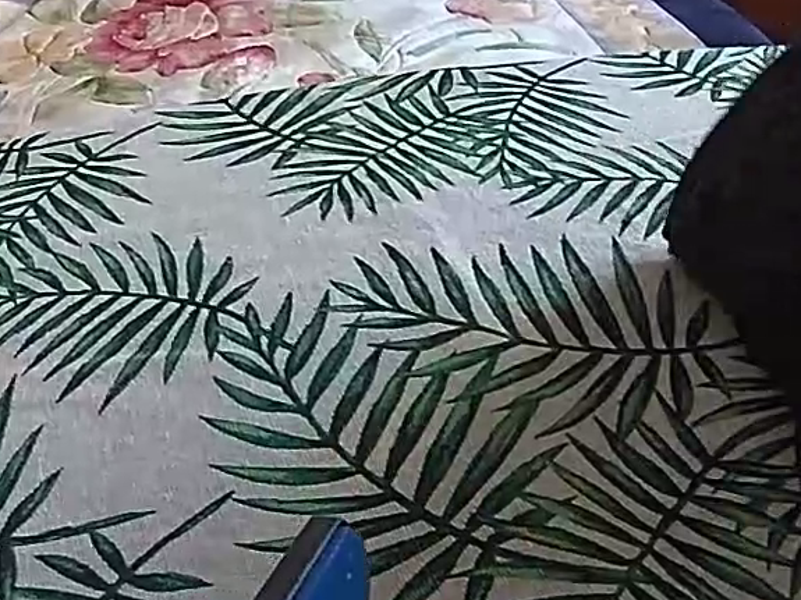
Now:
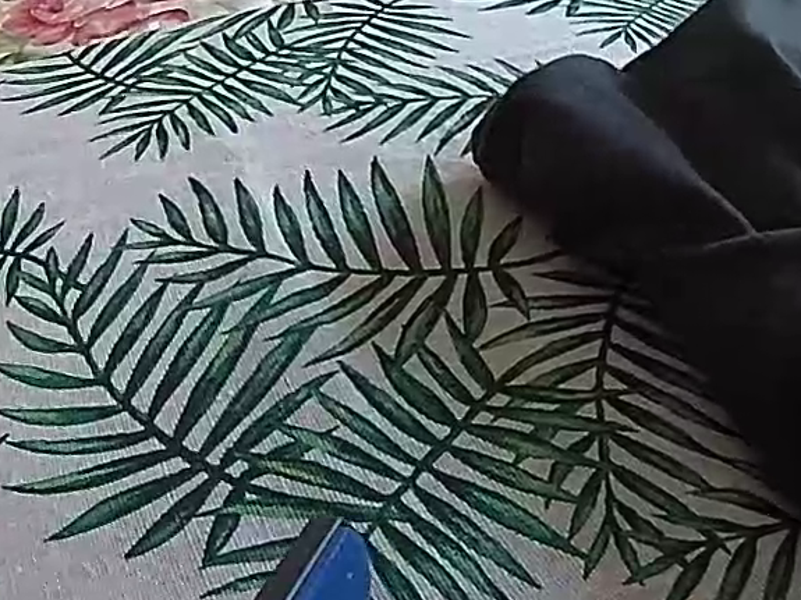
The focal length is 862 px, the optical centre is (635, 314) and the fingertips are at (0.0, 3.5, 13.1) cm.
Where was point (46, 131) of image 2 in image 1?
[217, 181]
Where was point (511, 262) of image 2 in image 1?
[707, 344]
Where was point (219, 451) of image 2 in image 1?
[463, 516]
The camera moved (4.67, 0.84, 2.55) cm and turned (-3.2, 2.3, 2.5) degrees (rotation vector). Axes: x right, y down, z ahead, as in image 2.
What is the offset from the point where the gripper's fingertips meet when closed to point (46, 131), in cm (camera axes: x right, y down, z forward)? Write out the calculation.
Same point in image 1: (217, 181)
Lens distortion: too large to triangulate
Estimated depth ≈ 25.6 cm
Right of the camera ≈ -21.6 cm
Down from the camera ≈ -6.7 cm
From the fingertips = (right, down, depth) - fingertips = (-21.6, -6.7, 25.6) - (0.0, 3.5, 13.1) = (-21.6, -10.2, 12.5) cm
Would closing now pinch that exact spot? no
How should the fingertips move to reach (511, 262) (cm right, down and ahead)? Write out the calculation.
Same point in image 1: (707, 344)
Lens distortion: small
Without the rotation = (707, 344) rotated by (3.2, -2.3, -2.5) degrees = (672, 293)
Parallax in x = 672 - 511 = 161 px
Pixels from centre = 672 - 635 = 37 px
Depth = (focal length · move right - pixels from centre · move ahead) / parallax = (862 · 4.67 - 37 · 2.55) / 161 = (4025.54 - 94.35) / 161 = 3931.19 / 161 = 24.4 cm
Right of the camera = (x - centre x) · depth / focal length = (511 - 635) · 24.4 / 862 = -3.5 cm
Down from the camera = (y - centre y) · depth / focal length = (262 - 314) · 24.4 / 862 = -1.5 cm
From the fingertips = (right, down, depth) - fingertips = (-3.5, -1.5, 24.4) - (0.0, 3.5, 13.1) = (-3.5, -5.0, 11.3) cm
Would closing now pinch that exact spot? no
